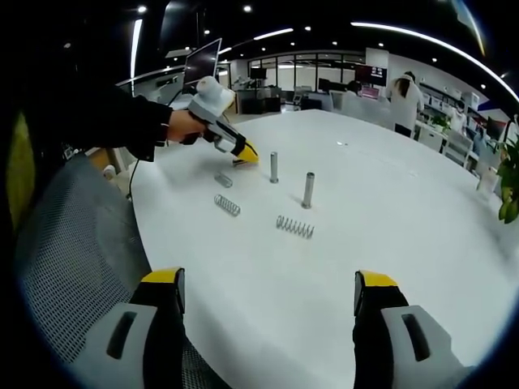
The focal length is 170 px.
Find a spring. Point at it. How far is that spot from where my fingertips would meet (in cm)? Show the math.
Where the fingertips would meet: pixel (270, 276), depth ≈ 12.5 cm
Spring: pixel (296, 227), depth ≈ 23.7 cm
Forward = object depth - fingertip depth = 23.7 - 12.5 = 11.2 cm
Right of the fingertips ≈ 3.9 cm
Down from the fingertips ≈ -2.1 cm
Straight-line distance = √(forward² + right² + down²) = √(11.2² + 3.9² + (-2.1)²) = 12.0 cm
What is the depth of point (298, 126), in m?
0.67
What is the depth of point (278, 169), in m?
0.37
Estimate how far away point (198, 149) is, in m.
0.50
